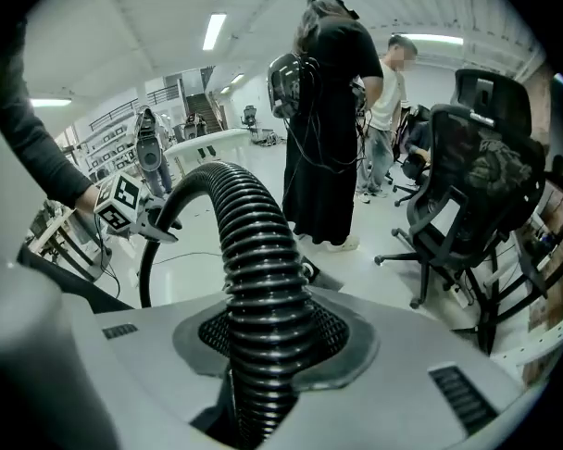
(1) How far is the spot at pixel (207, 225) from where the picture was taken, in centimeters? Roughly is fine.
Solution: ~139 cm
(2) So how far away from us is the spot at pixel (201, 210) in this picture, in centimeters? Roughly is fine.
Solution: ~160 cm
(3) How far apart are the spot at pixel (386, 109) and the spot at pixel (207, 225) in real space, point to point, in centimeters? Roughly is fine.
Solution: ~208 cm
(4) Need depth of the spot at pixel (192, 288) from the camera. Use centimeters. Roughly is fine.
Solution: ~89 cm
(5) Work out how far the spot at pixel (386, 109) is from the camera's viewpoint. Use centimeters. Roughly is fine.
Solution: ~85 cm
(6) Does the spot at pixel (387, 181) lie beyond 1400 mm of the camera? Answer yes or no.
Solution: Yes
